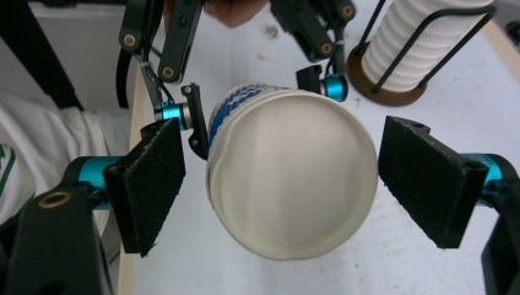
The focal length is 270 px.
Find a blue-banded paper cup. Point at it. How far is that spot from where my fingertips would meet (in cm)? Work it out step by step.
Where the fingertips would meet: pixel (281, 167), depth: about 11.2 cm
Blue-banded paper cup: pixel (291, 177), depth: about 9.8 cm
Ahead = object depth - fingertip depth = 9.8 - 11.2 = -1.4 cm
Right of the fingertips: about 0.3 cm
Down from the fingertips: about 0.3 cm
Distance = sqrt(ahead^2 + right^2 + down^2) = sqrt((-1.4)^2 + 0.3^2 + 0.3^2) = 1.5 cm
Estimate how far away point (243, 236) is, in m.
0.10
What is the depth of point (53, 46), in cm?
109.7
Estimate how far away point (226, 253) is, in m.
0.24
